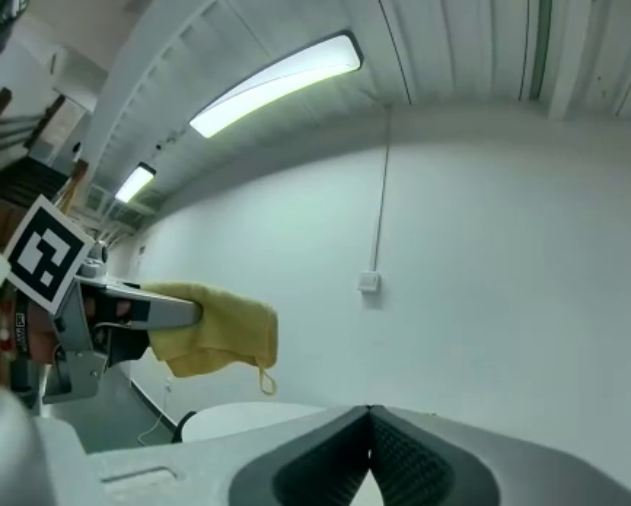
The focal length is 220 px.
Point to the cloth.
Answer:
(217, 328)

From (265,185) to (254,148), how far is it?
2.114ft

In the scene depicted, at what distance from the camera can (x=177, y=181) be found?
9.167 ft

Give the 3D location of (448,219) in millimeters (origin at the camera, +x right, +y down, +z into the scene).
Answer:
(568, -169, 863)

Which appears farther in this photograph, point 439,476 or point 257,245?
point 257,245

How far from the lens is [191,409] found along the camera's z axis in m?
1.357

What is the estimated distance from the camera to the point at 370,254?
100.5 cm

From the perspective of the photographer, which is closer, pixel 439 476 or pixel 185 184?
pixel 439 476

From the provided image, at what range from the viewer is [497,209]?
2.479 feet

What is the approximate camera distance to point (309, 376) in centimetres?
93.5

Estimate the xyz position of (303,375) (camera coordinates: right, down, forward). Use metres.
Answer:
(-0.076, 0.572, 0.954)

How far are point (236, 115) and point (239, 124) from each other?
636mm

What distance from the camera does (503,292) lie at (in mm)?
632

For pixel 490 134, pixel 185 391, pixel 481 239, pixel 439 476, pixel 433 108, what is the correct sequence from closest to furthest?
pixel 439 476
pixel 481 239
pixel 490 134
pixel 433 108
pixel 185 391

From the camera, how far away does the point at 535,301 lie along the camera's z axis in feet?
1.803

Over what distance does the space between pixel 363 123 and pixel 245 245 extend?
44.44 inches

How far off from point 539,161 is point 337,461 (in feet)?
4.393

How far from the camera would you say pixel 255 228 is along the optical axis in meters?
1.552
